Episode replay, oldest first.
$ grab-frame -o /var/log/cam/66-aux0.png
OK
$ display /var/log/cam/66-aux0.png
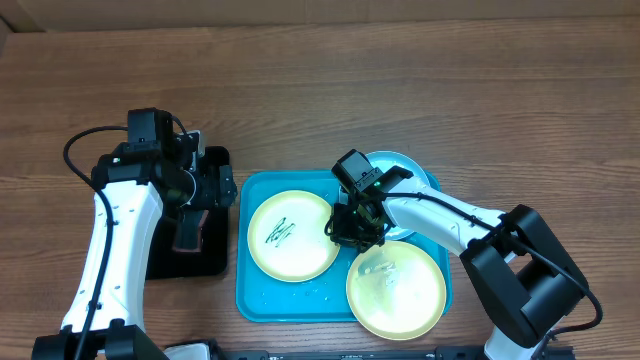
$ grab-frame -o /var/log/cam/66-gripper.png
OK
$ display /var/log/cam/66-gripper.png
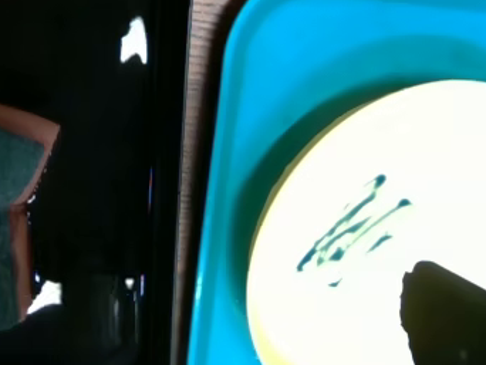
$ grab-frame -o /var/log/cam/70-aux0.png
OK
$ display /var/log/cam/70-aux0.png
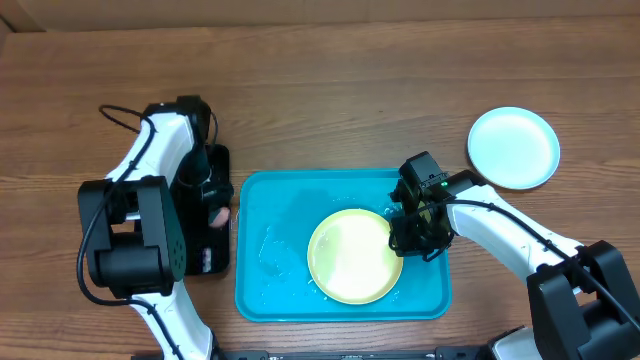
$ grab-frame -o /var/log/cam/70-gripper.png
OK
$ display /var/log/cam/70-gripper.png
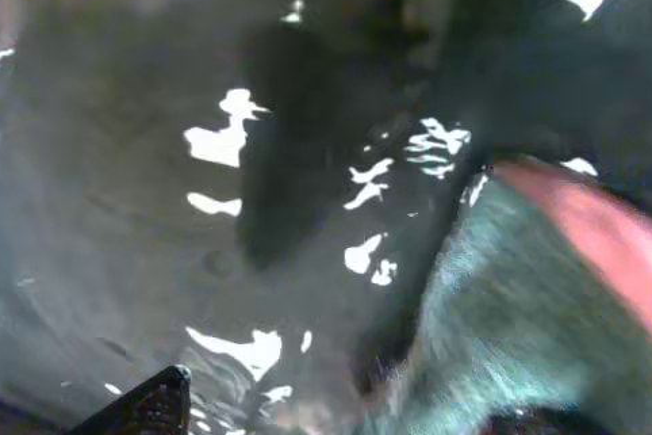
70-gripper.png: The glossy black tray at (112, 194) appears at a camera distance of 4.2 inches.
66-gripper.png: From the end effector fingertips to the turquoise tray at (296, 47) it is 5.7 inches.
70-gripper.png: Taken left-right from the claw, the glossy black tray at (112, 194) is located 2.2 inches to the left.
